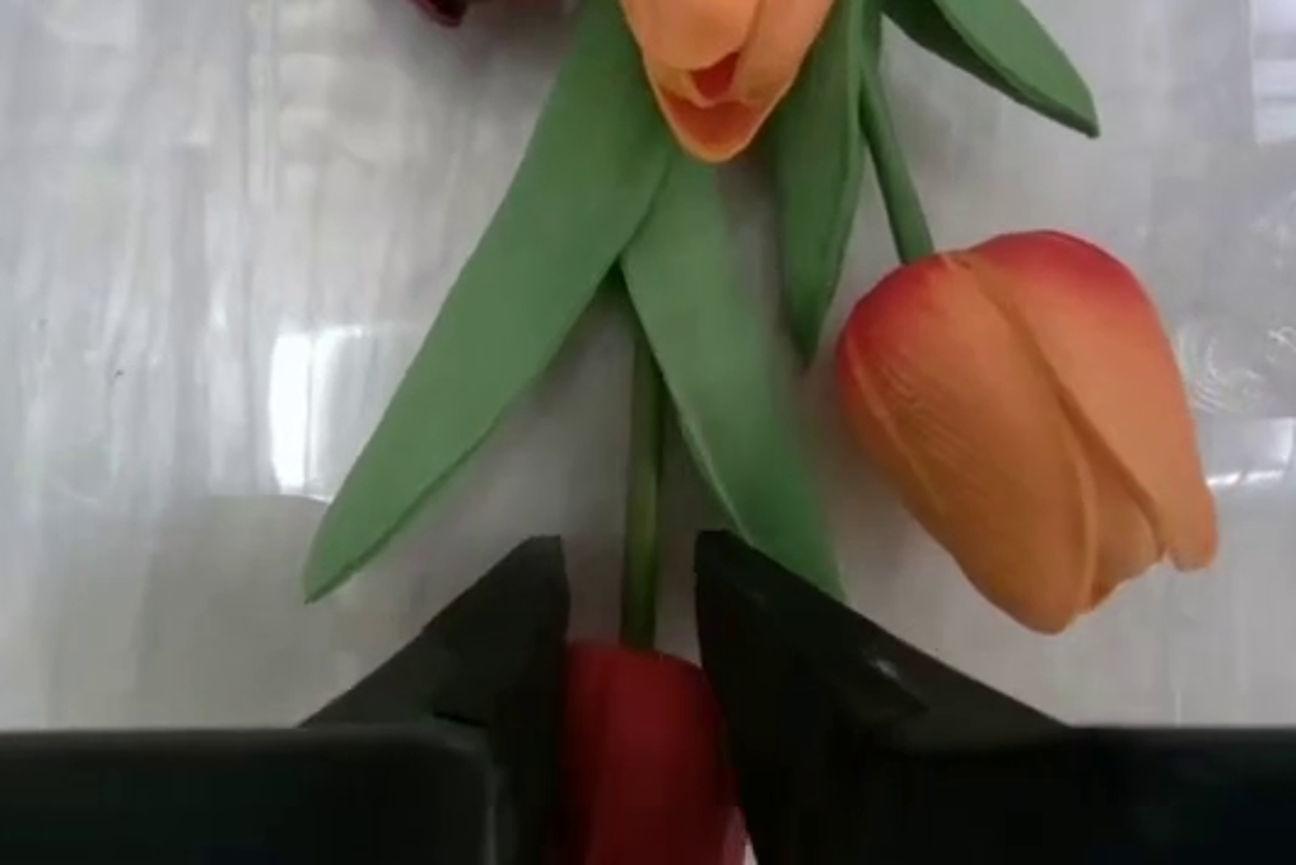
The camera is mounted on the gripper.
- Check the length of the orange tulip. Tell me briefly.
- Maybe 44 millimetres.
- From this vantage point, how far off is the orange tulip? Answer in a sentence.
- I'd say 87 millimetres.
